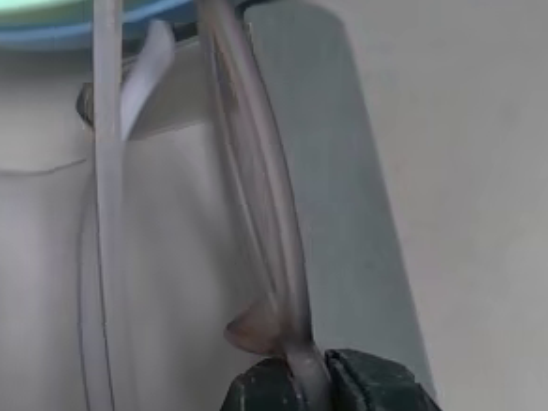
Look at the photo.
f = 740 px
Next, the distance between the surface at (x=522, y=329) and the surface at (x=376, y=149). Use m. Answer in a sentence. Going straight from the surface at (x=522, y=329) to the surface at (x=376, y=149) covers 0.045 metres.
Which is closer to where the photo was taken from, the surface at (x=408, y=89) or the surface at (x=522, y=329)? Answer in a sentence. Between the surface at (x=408, y=89) and the surface at (x=522, y=329), the one that comes first in depth is the surface at (x=522, y=329).
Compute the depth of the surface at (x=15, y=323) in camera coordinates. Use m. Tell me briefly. The surface at (x=15, y=323) sits 0.164 metres from the camera.
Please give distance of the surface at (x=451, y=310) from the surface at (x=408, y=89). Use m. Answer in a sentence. A straight line from the surface at (x=451, y=310) to the surface at (x=408, y=89) would be 0.048 metres long.
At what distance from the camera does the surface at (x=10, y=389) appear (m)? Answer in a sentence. The distance between the lens and the surface at (x=10, y=389) is 0.157 metres.
